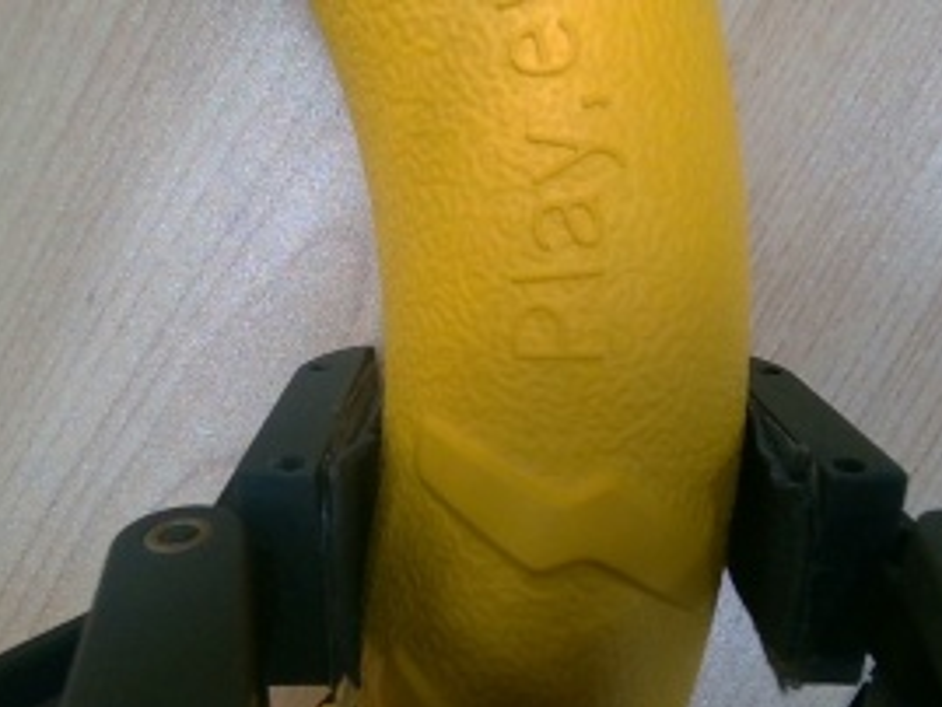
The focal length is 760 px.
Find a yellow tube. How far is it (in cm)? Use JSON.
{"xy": [544, 106], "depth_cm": 6.5}
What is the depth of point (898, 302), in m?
0.111
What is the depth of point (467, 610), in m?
0.069
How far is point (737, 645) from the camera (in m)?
0.118
